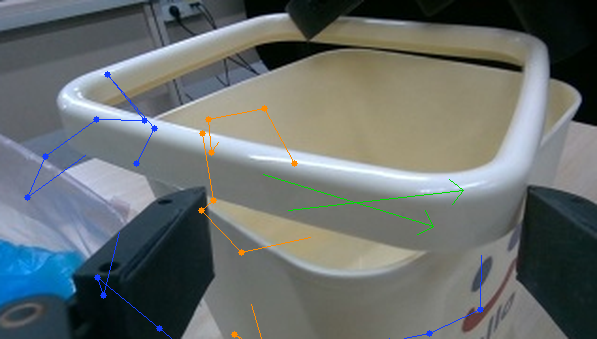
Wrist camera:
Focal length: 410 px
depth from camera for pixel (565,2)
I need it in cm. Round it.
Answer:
About 19 cm
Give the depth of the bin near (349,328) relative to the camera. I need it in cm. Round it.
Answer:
About 10 cm
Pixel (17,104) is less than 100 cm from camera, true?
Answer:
No
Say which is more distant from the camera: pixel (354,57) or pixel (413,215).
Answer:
Pixel (354,57)
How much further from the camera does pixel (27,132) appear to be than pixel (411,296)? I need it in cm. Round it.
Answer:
About 139 cm
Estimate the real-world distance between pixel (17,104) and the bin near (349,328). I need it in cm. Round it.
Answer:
About 165 cm
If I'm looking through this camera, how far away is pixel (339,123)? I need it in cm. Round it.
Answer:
About 27 cm
